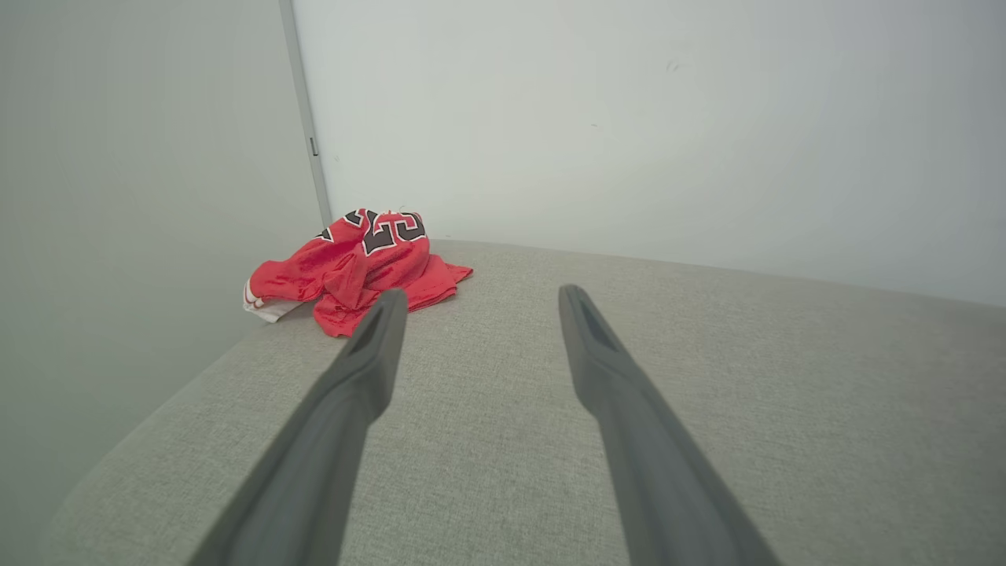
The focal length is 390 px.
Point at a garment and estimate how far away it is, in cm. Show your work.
Pixel: (368, 256)
Opposite edges: (249, 311), (428, 244)
Apparent span = sqrt((428 - 249)^2 + (311 - 244)^2) = 191 px
Real span: about 19.3 cm
Depth = focal length * real span / apparent span = 390 * 19.3 / 191 = 39.4 cm
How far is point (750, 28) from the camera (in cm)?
53.5
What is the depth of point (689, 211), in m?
0.657
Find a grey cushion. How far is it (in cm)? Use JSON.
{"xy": [829, 382], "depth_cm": 29.4}
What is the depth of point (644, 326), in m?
0.358
